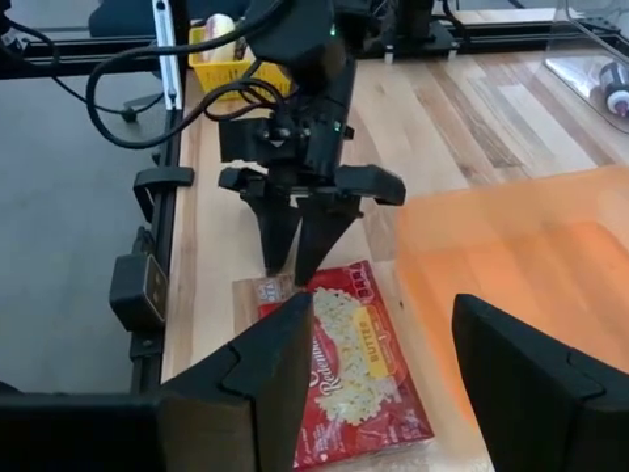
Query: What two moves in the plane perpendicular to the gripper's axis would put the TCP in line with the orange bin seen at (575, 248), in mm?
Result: 223mm right, 103mm down.
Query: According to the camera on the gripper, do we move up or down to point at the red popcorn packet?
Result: Down.
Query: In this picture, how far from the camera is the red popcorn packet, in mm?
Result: 295mm.
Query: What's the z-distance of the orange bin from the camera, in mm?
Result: 426mm.
